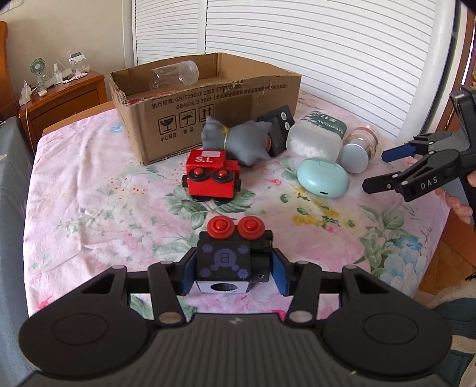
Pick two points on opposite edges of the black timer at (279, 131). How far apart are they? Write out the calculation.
True size ≈ 5.2 cm
Edges: (272, 110), (286, 149)
Size in the image = √((286 − 272)² + (149 − 110)²) = 41 px
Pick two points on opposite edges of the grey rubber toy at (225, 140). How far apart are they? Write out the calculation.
True size ≈ 6.9 cm
Edges: (201, 138), (268, 145)
Size in the image = √((268 − 201)² + (145 − 138)²) = 67 px
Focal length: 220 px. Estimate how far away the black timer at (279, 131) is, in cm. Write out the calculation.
Depth = focal length × true size ÷ size in the image = 220 × 5.2 ÷ 41 = 27.9 cm
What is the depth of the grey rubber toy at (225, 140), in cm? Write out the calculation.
Depth = focal length × true size ÷ size in the image = 220 × 6.9 ÷ 67 = 22.7 cm
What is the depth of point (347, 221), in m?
0.198
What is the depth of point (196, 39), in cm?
73.6
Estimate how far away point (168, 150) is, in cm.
24.0
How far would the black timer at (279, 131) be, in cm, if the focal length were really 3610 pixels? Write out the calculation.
Depth = focal length × true size ÷ size in the image = 3610 × 5.2 ÷ 41 = 457.9 cm
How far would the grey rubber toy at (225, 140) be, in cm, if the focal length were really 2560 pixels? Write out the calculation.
Depth = focal length × true size ÷ size in the image = 2560 × 6.9 ÷ 67 = 263.6 cm
